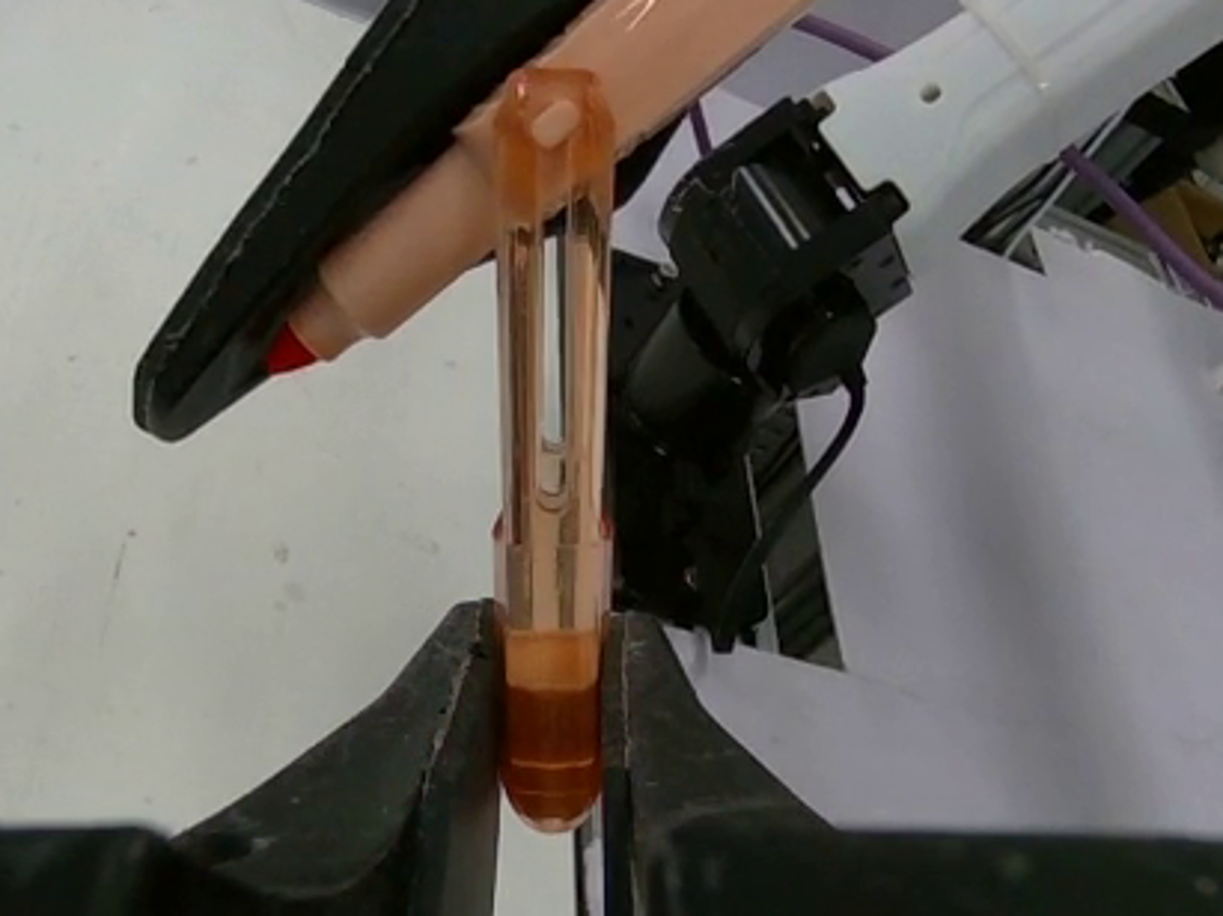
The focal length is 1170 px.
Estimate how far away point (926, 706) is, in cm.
50.5
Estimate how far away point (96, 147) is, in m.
0.464
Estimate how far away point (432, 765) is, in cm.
9.3
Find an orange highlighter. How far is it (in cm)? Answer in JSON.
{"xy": [554, 141], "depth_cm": 10.7}
